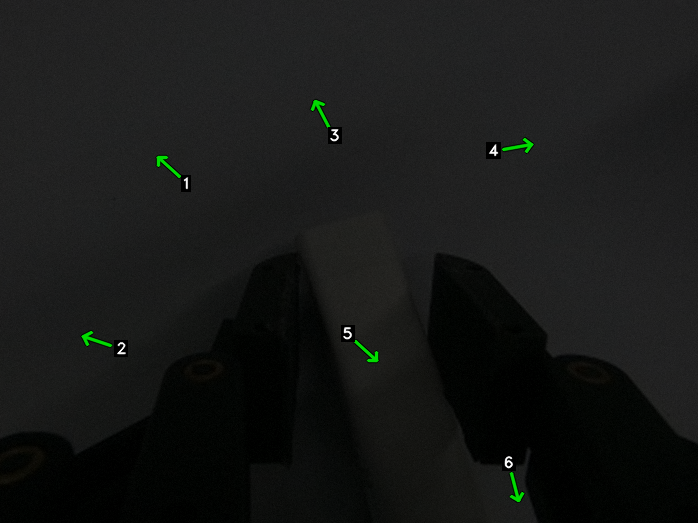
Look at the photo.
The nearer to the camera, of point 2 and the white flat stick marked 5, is the white flat stick marked 5.
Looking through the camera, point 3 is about 131 millimetres away.
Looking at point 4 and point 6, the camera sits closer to point 6.
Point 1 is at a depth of 121 millimetres.
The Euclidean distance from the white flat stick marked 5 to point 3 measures 81 millimetres.
